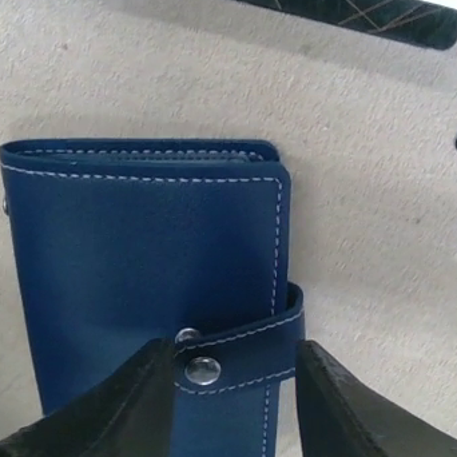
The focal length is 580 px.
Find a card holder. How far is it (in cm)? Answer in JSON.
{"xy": [150, 219], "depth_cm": 14.5}
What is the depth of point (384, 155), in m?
0.155
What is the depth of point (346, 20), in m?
0.120
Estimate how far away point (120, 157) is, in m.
0.148
